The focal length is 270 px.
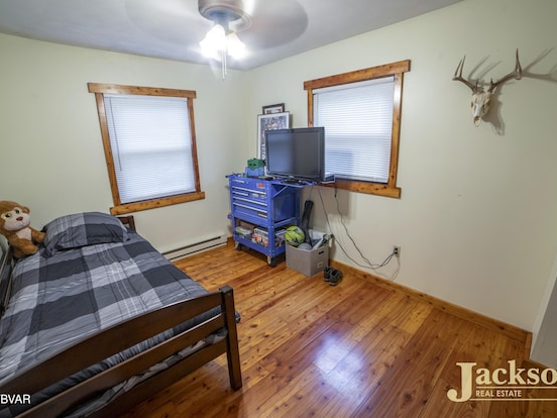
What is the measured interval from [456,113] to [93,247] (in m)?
3.08

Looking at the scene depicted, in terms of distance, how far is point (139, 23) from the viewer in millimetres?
1976

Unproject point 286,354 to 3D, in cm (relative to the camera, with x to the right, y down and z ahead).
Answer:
(5, 101, 186)

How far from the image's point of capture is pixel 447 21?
6.36ft

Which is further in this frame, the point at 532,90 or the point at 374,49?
the point at 374,49

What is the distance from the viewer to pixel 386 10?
1.94m

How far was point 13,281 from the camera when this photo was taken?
1.80m

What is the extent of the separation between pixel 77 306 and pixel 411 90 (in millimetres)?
2763

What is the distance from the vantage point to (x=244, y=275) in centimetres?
295

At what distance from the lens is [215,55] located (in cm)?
195

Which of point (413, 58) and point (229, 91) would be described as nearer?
point (413, 58)

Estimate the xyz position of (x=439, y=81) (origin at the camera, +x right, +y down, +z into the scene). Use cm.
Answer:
(121, -97, 204)

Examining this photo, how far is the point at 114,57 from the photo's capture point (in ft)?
8.54

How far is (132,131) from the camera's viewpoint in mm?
2844

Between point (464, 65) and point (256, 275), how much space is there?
2.56 m

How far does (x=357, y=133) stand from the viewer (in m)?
2.64

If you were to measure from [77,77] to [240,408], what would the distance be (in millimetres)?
3027

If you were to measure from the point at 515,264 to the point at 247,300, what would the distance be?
2105 mm

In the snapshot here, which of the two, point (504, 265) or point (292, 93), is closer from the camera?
point (504, 265)

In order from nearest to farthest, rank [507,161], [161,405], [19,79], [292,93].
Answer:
[161,405] < [507,161] < [19,79] < [292,93]

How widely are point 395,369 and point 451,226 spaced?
118 cm

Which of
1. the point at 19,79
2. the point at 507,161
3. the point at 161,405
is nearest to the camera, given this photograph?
the point at 161,405

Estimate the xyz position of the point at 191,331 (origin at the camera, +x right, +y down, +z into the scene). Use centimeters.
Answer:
(-43, 61, 131)
